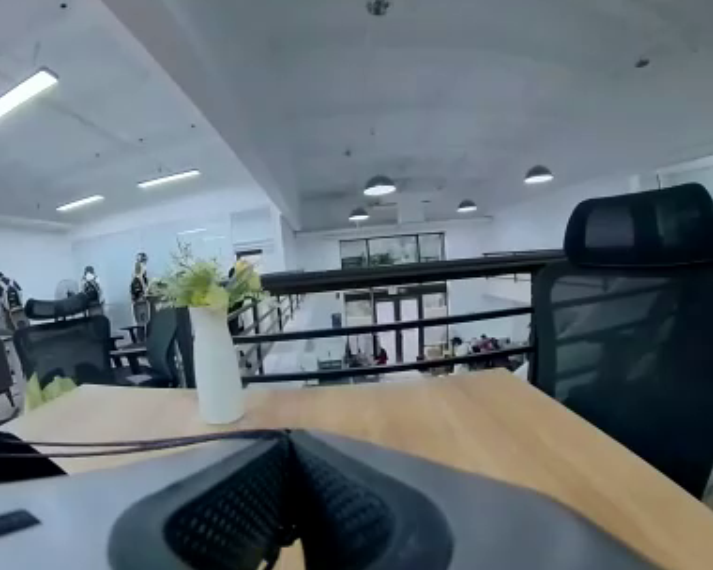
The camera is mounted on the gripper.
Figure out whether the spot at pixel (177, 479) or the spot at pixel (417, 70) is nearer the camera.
the spot at pixel (177, 479)

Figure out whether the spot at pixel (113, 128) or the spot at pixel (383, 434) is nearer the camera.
the spot at pixel (383, 434)

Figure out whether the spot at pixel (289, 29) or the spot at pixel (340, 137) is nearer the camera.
the spot at pixel (289, 29)

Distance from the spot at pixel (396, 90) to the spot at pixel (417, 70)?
0.44 metres

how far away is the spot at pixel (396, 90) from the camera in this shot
3.53 metres

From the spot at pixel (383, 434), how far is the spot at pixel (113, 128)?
4.93 metres

